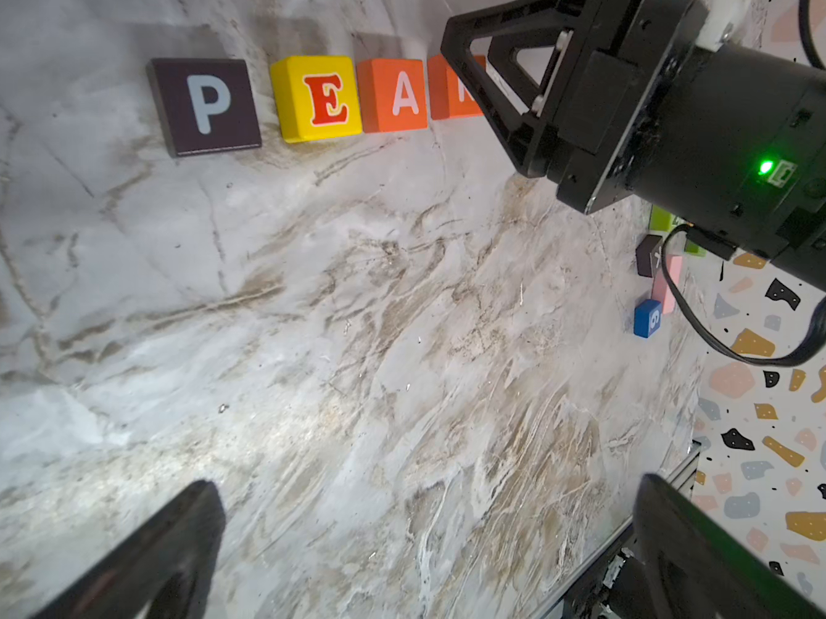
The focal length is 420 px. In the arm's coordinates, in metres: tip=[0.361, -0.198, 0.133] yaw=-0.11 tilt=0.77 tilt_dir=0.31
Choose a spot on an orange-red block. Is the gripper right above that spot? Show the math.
Orange-red block: at (453, 103)
Where the gripper would land: (250, 348)
Offset right in the image ~ 0.100 m
Offset up in the image ~ 0.104 m
Image right, in the arm's axes = (cos(yaw), sin(yaw)) = (cos(-0.11), sin(-0.11)) = (0.994, -0.110)
Image up, in the arm's axes = (-sin(yaw), cos(yaw)) = (0.110, 0.994)
Move = offset right * image right + offset up * image up = 0.100 * (0.994, -0.110) + 0.104 * (0.110, 0.994) = (0.111, 0.092) m
New position = tip + move = (0.361, -0.198) + (0.111, 0.092) = (0.472, -0.106) m
Distance to move = sqrt(0.111**2 + 0.092**2) = 0.144 m
Lined up (within 0.02 m)? 0.144 >= 0.02, so no
